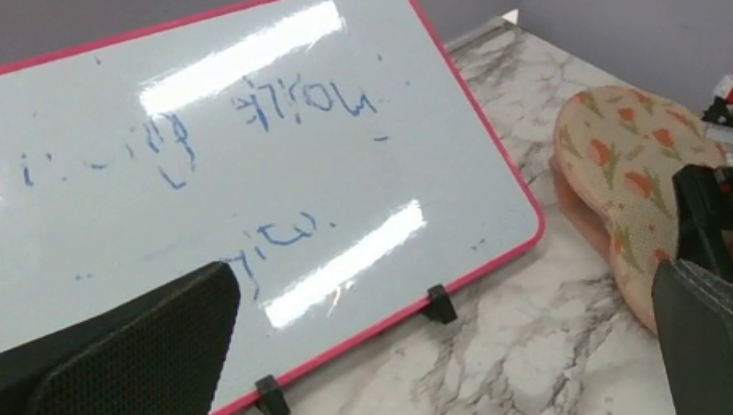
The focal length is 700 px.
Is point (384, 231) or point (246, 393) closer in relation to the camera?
point (246, 393)

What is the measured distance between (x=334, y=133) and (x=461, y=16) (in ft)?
1.321

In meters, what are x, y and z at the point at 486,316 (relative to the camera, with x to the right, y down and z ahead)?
(0.101, 0.091, 0.578)

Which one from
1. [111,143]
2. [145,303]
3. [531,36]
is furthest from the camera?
[531,36]

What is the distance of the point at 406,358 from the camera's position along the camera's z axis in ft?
1.821

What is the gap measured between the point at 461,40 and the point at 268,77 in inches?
15.22

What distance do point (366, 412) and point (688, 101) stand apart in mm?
560

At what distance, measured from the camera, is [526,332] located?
0.561 m

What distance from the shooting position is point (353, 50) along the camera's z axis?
0.620 meters

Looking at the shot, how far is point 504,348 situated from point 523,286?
0.068 meters

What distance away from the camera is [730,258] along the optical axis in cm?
45.8

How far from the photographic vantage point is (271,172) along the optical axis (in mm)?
565

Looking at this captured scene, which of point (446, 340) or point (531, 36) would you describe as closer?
point (446, 340)

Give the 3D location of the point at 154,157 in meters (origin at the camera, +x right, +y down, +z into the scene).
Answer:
(-0.155, -0.038, 0.549)

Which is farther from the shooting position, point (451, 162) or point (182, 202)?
point (451, 162)

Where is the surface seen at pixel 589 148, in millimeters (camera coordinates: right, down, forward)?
(203, -54, 613)

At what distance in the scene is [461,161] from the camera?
60.8cm

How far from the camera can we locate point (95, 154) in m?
0.539

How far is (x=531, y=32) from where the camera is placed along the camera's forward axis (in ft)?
3.164

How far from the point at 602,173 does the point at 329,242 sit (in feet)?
0.814

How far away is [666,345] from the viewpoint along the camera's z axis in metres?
0.135

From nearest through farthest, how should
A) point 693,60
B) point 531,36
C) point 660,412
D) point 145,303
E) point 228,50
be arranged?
point 145,303 < point 660,412 < point 228,50 < point 693,60 < point 531,36

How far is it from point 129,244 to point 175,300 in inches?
16.52
